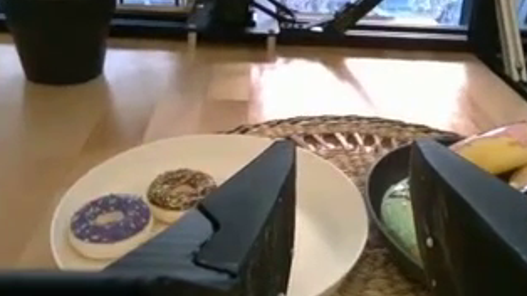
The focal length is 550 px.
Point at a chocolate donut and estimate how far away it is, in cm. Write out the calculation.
Position in the image: (111, 221)
Edge pixels: (71, 226), (151, 226)
Span in the image = 151 − 71 = 80 px
Actual span ≈ 4.4 cm
Depth = focal length × actual span ÷ span in the image = 550 × 4.4 ÷ 80 = 30.2 cm
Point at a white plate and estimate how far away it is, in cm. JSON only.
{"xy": [331, 214], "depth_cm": 35.4}
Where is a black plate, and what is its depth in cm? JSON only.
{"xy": [388, 172], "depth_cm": 38.2}
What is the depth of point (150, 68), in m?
0.607
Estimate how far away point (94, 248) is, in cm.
29.0
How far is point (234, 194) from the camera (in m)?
0.078
